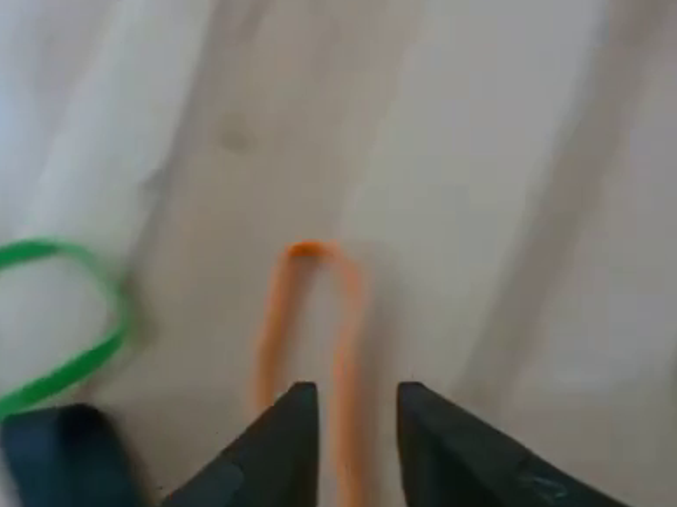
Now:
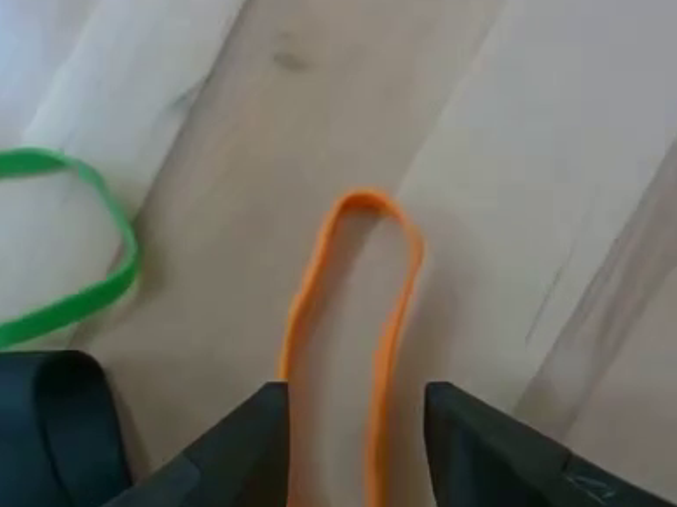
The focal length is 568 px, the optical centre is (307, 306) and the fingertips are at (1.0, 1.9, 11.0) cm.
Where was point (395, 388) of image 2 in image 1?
[354, 399]
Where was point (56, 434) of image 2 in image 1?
[78, 474]
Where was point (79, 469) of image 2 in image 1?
[98, 501]
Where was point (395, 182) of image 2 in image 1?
[330, 230]
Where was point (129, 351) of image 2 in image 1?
[129, 398]
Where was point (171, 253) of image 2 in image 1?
[156, 311]
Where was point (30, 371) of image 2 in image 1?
[52, 423]
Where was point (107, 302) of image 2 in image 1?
[105, 359]
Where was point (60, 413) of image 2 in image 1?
[78, 456]
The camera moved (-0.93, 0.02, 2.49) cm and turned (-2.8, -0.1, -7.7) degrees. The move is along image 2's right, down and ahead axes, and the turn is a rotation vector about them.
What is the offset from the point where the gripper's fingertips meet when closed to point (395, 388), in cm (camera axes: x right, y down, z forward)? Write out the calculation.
Same point in image 1: (354, 399)
Lens distortion: small
Corrected for the turn = (354, 399) rotated by (2.8, 0.1, 7.7) degrees = (344, 376)
Disparity in x = 344 − 395 = -51 px
Pixels from centre = 344 − 307 = 37 px
Depth = (focal length × move right − pixels from centre × move ahead) / disparity = (568 × (-0.93) − 37 × 2.49) / (-51) = (-528.24 − 92.13) / (-51) = -620.37 / (-51) = 12.2 cm
Right of the camera = (x − centre x) × depth / focal length = (395 − 307) × 12.2 / 568 = 1.9 cm
Down from the camera = (y − centre y) × depth / focal length = (388 − 306) × 12.2 / 568 = 1.8 cm
Offset = (right, down, depth) − fingertips = (1.9, 1.8, 12.2) − (1.0, 1.9, 11.0) = (0.9, -0.1, 1.2) cm
Is that point where the fingertips would close? maybe
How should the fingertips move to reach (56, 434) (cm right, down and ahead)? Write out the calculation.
Same point in image 1: (78, 474)
Lens distortion: small
Corrected for the turn = (78, 474) rotated by (2.8, 0.1, 7.7) degrees = (63, 413)
Disparity in y = 413 − 434 = -21 px
Pixels from centre = 413 − 306 = 107 px
Depth = (focal length × move down − pixels from centre × move ahead) / disparity = (568 × 0.02 − 107 × 2.49) / (-21) = (11.36 − 266.43) / (-21) = -255.07 / (-21) = 12.1 cm
Right of the camera = (x − centre x) × depth / focal length = (56 − 307) × 12.1 / 568 = -5.3 cm
Down from the camera = (y − centre y) × depth / focal length = (434 − 306) × 12.1 / 568 = 2.7 cm
Offset = (right, down, depth) − fingertips = (-5.3, 2.7, 12.1) − (1.0, 1.9, 11.0) = (-6.3, 0.8, 1.1) cm
Is that point where the fingertips would close? no
